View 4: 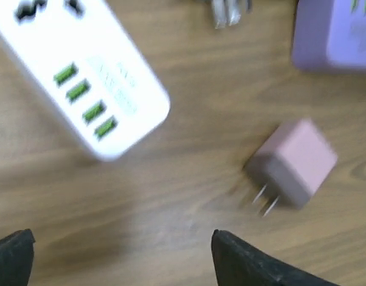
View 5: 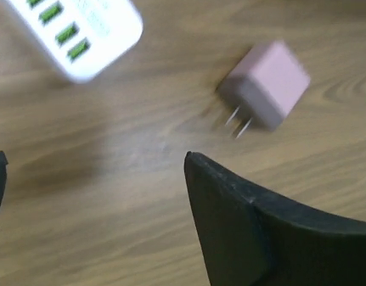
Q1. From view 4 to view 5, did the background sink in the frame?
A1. no

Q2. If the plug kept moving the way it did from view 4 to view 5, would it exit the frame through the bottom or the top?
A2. the top

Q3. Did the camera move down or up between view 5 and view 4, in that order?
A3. up

